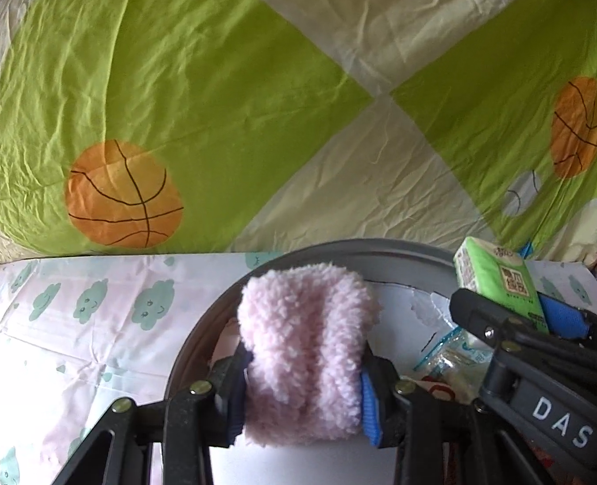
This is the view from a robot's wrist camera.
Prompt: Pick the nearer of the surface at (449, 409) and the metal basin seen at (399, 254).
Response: the surface at (449, 409)

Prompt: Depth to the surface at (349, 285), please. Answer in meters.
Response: 0.110 m

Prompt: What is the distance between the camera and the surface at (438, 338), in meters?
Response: 0.202 m

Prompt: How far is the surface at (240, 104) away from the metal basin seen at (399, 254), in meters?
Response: 0.177 m

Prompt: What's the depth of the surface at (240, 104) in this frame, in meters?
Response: 0.187 m

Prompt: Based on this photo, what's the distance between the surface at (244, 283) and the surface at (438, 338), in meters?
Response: 0.169 m

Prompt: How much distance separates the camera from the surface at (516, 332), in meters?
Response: 0.070 m

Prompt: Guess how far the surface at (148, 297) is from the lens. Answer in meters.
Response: 0.248 m

